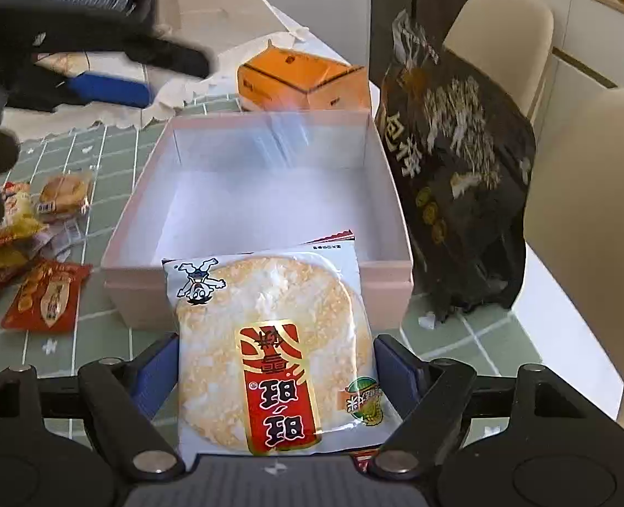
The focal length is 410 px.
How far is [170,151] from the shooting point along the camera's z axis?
374 mm

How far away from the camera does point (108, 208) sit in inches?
15.03

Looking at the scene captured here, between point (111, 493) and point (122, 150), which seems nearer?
point (111, 493)

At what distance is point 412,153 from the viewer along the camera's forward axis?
32.6 cm

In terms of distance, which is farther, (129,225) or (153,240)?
(153,240)

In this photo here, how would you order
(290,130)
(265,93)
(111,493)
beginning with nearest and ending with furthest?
(111,493) < (290,130) < (265,93)

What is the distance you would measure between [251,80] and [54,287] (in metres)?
0.332

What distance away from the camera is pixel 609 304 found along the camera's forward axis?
0.454 m

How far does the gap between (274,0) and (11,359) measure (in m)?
2.006

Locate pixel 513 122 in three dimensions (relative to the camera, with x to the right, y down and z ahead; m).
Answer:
(0.113, -0.071, 0.199)

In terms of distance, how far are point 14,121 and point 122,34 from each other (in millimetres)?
531

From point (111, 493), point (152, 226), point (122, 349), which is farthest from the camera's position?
point (152, 226)

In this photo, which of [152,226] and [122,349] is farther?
[152,226]

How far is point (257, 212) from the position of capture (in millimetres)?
372

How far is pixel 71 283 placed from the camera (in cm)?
29.3

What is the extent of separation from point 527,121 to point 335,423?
0.176 metres

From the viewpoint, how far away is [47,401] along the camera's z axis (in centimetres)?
7.5

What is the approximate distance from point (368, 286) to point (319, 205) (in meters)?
0.149

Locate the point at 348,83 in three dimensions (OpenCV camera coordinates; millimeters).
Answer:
(43, -188, 427)

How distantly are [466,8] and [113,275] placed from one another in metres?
1.265

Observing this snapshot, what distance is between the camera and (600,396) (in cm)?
23.8

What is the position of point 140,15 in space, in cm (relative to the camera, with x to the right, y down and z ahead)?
(-7.4, -10.6, 14.7)

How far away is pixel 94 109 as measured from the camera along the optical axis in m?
0.502
